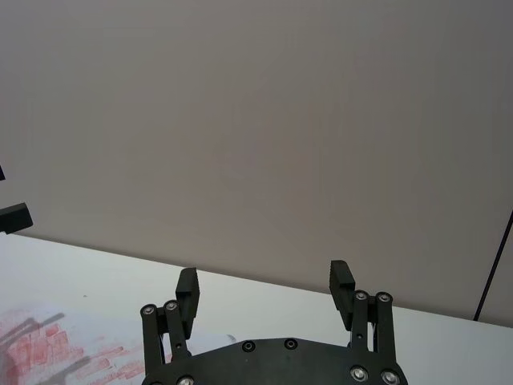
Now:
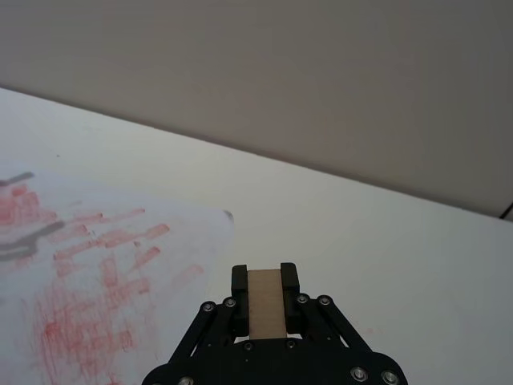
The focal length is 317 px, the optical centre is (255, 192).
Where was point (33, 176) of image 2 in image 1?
[64, 316]
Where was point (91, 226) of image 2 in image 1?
[113, 359]
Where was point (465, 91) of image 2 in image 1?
[407, 219]
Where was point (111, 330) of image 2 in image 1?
out of view
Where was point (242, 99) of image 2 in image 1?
[238, 236]
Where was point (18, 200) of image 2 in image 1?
[50, 340]
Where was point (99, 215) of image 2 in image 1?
[120, 348]
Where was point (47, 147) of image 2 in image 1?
[77, 289]
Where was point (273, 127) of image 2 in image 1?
[266, 256]
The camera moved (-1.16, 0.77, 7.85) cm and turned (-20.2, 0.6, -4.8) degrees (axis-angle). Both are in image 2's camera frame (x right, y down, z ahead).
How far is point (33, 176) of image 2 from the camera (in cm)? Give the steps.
Match in image 1: (64, 316)
Lens distortion: small
Corrected for the turn = (64, 316) rotated by (20.2, -0.6, 4.8) degrees = (67, 184)
Parallax in x = 67 − 33 = 34 px
Pixels from centre = 67 − 255 = -188 px
Depth = (focal length × move right − pixels from centre × move ahead) ÷ parallax = (317 × (-1.16) − (-188) × 7.85) ÷ 34 = (-367.72 − (-1475.8)) ÷ 34 = 1108.08 ÷ 34 = 32.6 cm
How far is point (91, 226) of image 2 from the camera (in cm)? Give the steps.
Match in image 1: (113, 359)
Lens distortion: small
Corrected for the turn = (113, 359) rotated by (20.2, -0.6, 4.8) degrees = (116, 224)
Parallax in x = 116 − 91 = 25 px
Pixels from centre = 116 − 255 = -139 px
Depth = (focal length × move right − pixels from centre × move ahead) ÷ parallax = (317 × (-1.16) − (-139) × 7.85) ÷ 25 = (-367.72 − (-1091.15)) ÷ 25 = 723.43 ÷ 25 = 28.9 cm
